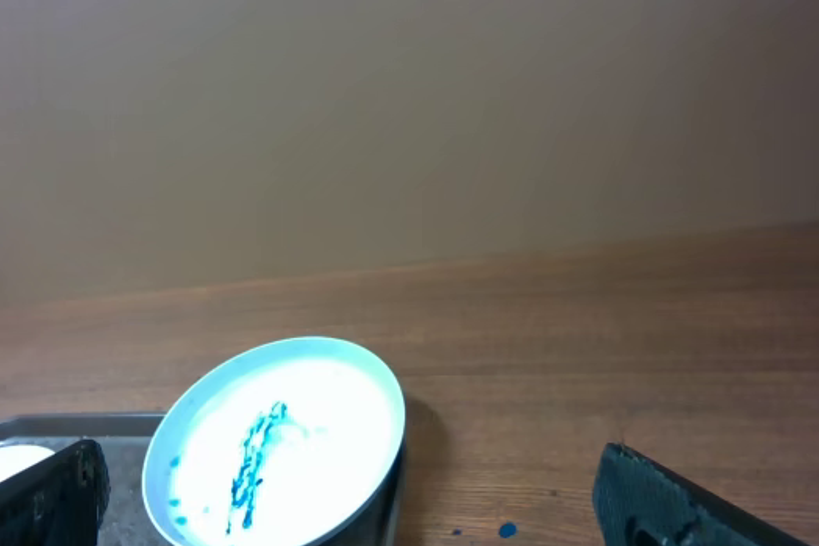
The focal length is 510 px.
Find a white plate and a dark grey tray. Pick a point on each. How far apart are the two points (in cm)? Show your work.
White plate: at (305, 393), depth: about 39.4 cm
Dark grey tray: at (122, 431), depth: about 42.8 cm
Offset across the image: about 16.3 cm
Depth offset = 42.8 - 39.4 = 3.4 cm
Straight-line distance = sqrt(offset across the image^2 + depth offset^2) = sqrt(16.3^2 + 3.4^2) = 16.7 cm
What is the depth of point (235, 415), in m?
0.392
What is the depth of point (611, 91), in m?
0.508
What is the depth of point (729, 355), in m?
0.372
